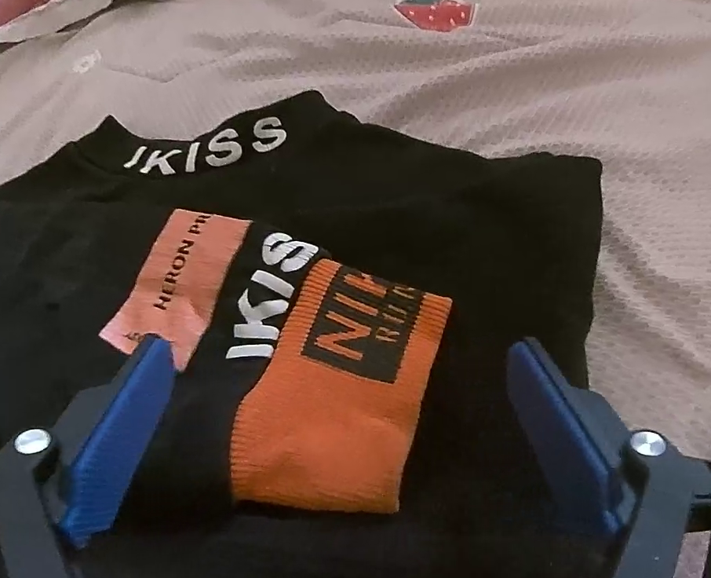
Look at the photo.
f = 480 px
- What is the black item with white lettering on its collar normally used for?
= It is normally worn as clothing on the upper body.
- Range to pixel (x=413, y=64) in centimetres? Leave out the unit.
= 26.3
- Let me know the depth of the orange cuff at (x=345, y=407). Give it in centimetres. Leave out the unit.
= 14.6
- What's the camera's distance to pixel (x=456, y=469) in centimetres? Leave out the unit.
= 13.6
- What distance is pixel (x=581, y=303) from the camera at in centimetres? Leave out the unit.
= 15.6
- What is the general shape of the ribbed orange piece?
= It is roughly rectangular.
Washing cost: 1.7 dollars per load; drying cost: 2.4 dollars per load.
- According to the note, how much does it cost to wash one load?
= 1.7 dollars
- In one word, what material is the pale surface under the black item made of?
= Fabric
